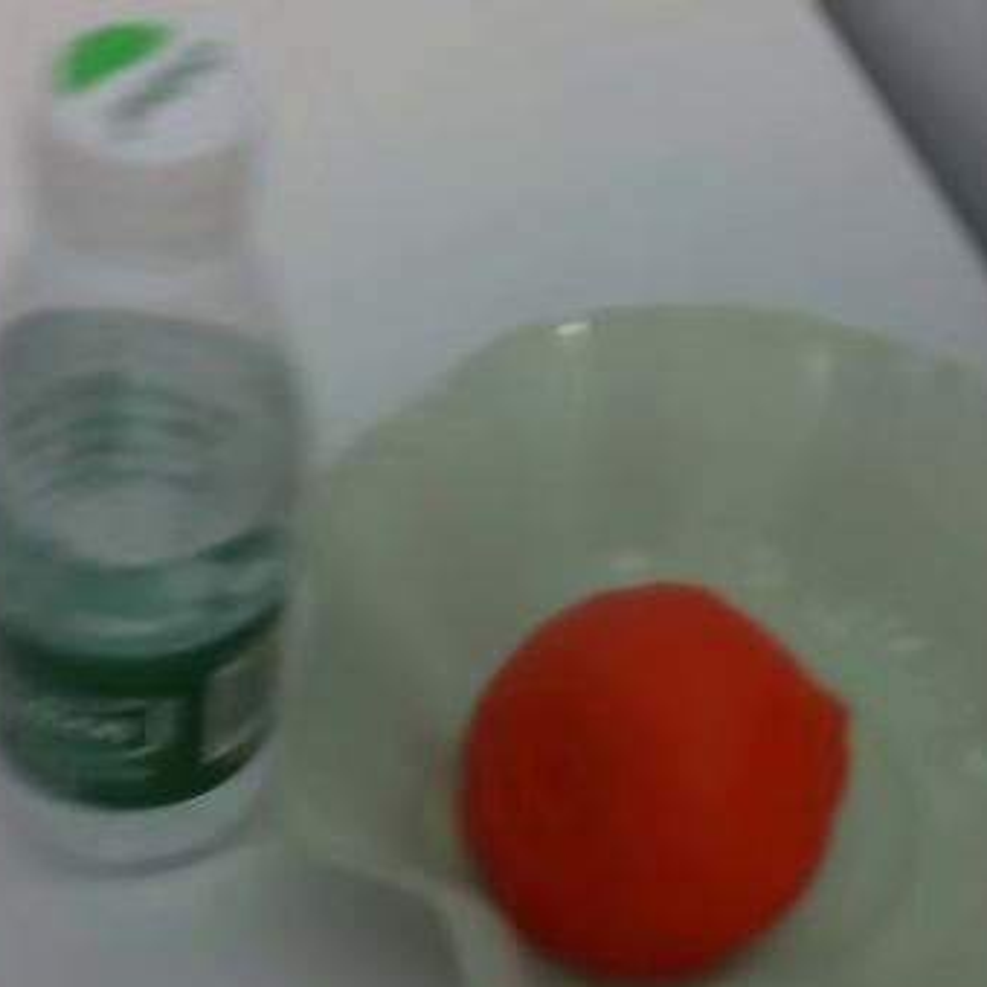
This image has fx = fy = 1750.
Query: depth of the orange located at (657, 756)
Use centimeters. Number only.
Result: 34.3
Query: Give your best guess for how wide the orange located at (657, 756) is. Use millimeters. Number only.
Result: 76
